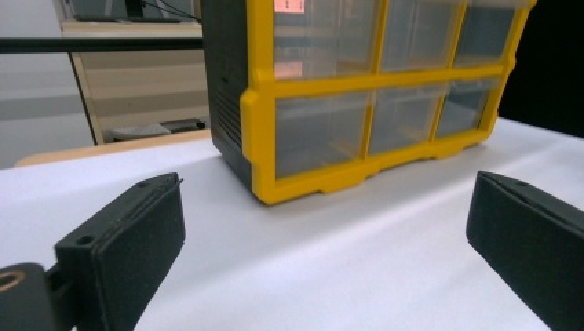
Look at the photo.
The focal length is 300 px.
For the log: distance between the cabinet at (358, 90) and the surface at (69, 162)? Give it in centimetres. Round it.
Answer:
36 centimetres
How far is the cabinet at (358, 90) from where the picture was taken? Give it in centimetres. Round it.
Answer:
30 centimetres
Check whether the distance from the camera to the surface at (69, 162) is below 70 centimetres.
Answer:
Yes
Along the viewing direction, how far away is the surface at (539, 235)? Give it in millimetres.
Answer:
70 millimetres
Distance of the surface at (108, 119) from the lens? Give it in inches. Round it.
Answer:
49 inches
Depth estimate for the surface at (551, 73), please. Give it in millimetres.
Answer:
1115 millimetres
